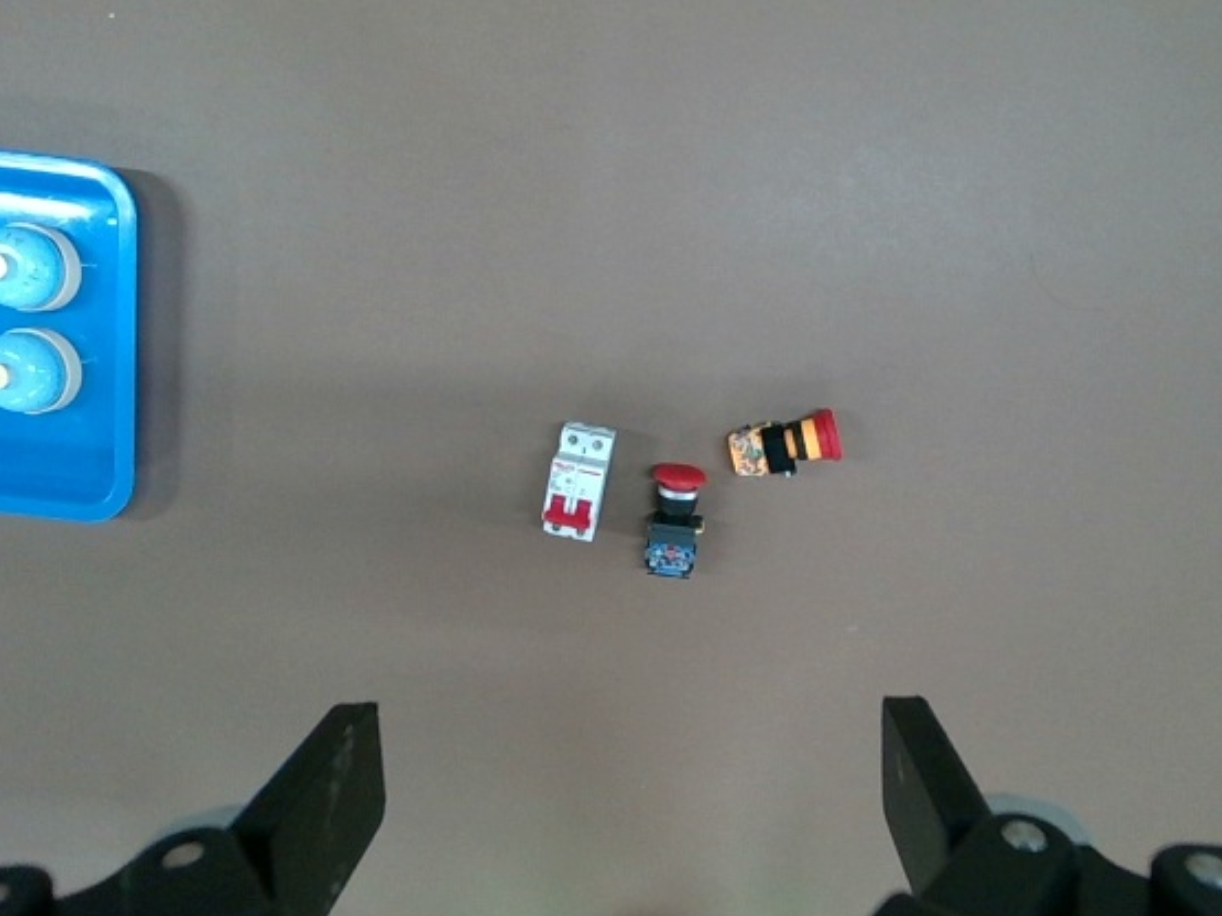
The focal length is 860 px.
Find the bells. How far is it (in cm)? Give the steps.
Pixel: (18, 271)
Opposite edges: (29, 225), (29, 311)
Size in pixels = 311 − 225 = 86 px
Real size ≈ 6.1 cm
Depth = focal length × real size ÷ size in pixels = 860 × 6.1 ÷ 86 = 61.0 cm
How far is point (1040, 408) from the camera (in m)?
0.620
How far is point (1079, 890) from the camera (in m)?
0.097
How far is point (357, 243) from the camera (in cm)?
62.0
